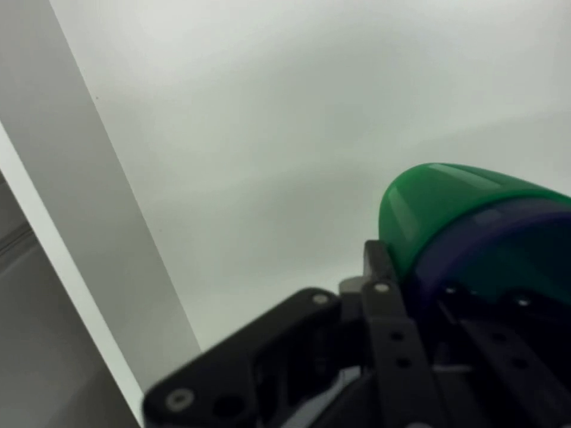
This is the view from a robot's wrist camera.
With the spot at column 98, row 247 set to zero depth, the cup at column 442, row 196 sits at -14.2 cm.
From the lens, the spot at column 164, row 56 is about 30.4 cm away.
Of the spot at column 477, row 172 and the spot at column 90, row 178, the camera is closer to the spot at column 477, row 172.
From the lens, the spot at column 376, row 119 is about 30.6 cm away.
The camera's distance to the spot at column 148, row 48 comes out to 30.3 cm.
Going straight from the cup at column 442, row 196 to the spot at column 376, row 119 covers 17.2 cm.
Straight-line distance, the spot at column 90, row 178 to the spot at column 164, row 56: 9.6 cm.
